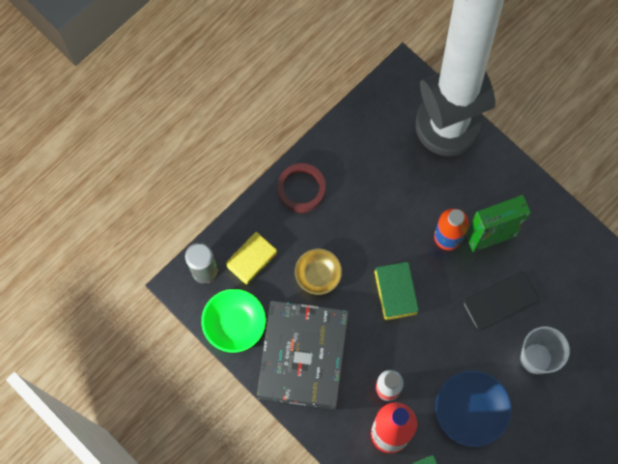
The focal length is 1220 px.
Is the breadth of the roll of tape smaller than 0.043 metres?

no

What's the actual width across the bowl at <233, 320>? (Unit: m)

0.12 metres

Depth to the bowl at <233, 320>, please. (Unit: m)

2.48 metres

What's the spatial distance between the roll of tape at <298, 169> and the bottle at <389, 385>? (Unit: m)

0.50 metres

